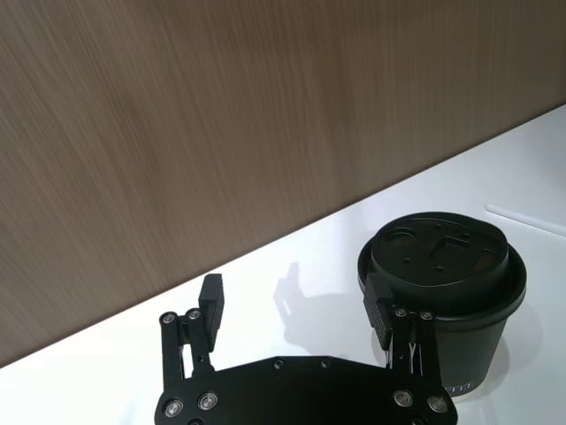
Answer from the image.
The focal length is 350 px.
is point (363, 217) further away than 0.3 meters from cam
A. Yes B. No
A
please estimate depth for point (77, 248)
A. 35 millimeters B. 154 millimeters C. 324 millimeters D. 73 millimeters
C
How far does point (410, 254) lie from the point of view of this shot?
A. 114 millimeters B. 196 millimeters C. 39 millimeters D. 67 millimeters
B
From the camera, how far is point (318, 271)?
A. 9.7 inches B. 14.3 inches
B
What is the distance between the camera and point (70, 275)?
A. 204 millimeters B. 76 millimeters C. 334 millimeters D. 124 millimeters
C
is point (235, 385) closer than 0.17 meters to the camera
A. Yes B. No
A
